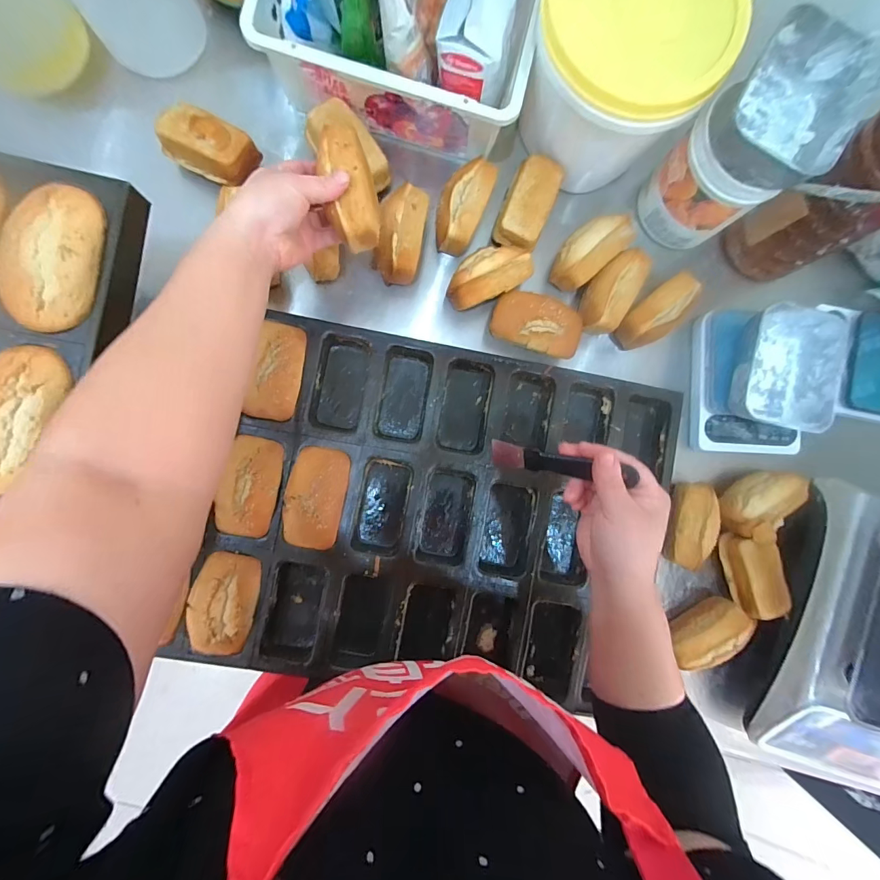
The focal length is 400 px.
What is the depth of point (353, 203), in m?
0.363
